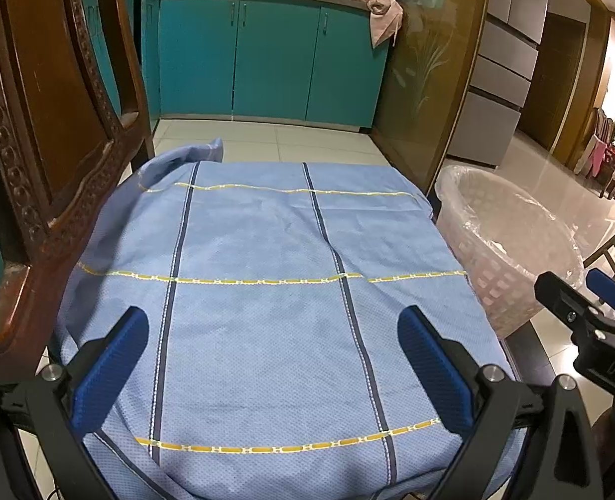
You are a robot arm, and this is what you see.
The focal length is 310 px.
<question>Camera-to-surface at x=405, y=18 range?</question>
<answer>I'd say 124.7 cm.</answer>
<question>Camera-to-surface at x=280, y=278 range?</question>
<answer>I'd say 29.5 cm.</answer>
<question>Camera-to-surface at x=500, y=145 range?</question>
<answer>I'd say 177.4 cm.</answer>
